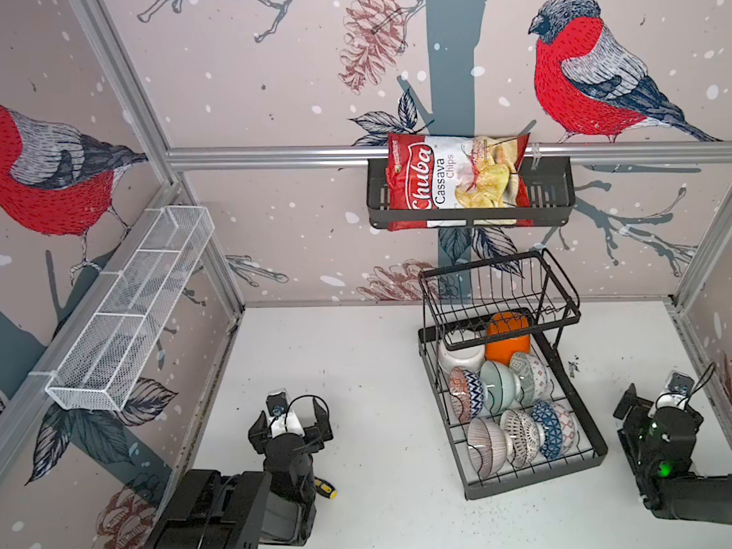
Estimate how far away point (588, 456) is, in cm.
93.7
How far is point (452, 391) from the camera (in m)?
1.020
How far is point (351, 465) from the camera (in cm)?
94.2
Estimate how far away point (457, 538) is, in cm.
85.5
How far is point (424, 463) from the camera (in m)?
0.934
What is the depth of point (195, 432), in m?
1.052
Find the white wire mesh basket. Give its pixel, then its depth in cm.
(103, 364), 71.7 cm
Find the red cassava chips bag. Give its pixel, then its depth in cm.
(424, 173), 89.6 cm
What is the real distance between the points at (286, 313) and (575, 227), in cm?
76.0
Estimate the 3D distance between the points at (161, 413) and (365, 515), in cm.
47.1
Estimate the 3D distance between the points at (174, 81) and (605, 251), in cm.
99.1
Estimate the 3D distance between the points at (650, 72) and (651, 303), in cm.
56.9
